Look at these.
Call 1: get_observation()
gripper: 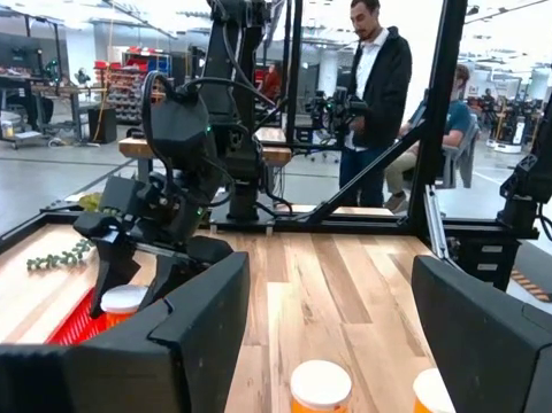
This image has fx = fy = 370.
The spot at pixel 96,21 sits 14.7 ft from the camera.
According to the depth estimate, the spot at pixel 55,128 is 16.3 ft from the camera.
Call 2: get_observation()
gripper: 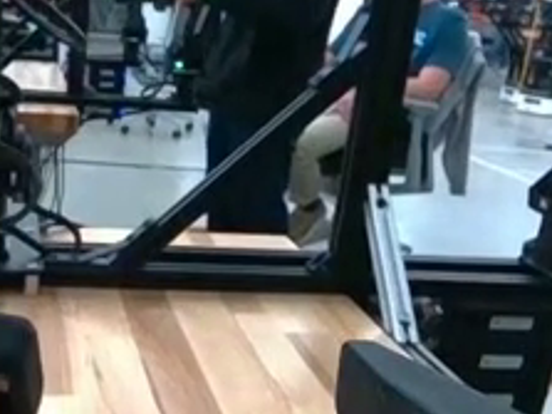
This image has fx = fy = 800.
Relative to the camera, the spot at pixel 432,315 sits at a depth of 2.8 ft.
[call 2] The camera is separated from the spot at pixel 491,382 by 2.9 ft.
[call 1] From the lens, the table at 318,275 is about 1.9 ft away.
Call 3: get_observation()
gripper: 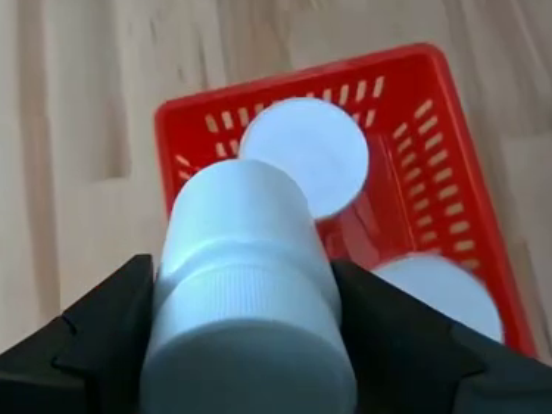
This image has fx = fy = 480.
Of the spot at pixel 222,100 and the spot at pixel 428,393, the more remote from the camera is the spot at pixel 222,100.
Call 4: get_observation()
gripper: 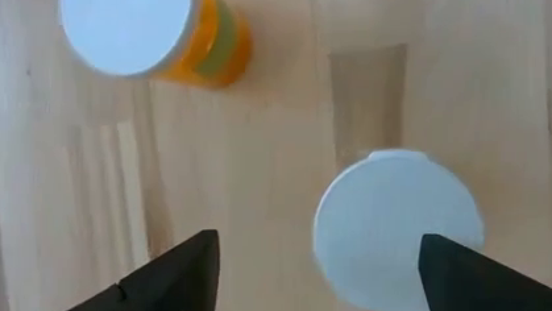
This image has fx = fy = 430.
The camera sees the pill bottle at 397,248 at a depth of 0.4 ft.
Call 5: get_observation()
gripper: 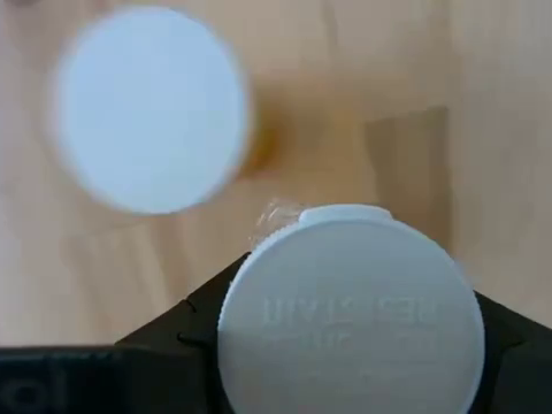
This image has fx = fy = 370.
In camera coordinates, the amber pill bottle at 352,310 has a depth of 0.2 ft.
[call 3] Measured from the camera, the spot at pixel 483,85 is 0.8 ft away.
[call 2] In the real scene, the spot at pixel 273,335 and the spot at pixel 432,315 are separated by 0.7 ft, point to point.
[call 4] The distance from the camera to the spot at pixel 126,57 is 0.4 ft.
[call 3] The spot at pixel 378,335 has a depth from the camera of 0.3 ft.
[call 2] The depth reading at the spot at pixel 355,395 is 0.4 ft.
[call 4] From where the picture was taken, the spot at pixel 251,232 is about 0.6 ft away.
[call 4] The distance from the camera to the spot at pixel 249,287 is 0.6 ft.
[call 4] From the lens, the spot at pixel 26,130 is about 0.7 ft away.
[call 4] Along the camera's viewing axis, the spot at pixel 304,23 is 0.6 ft out.
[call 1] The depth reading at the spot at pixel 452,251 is 2.5 ft.
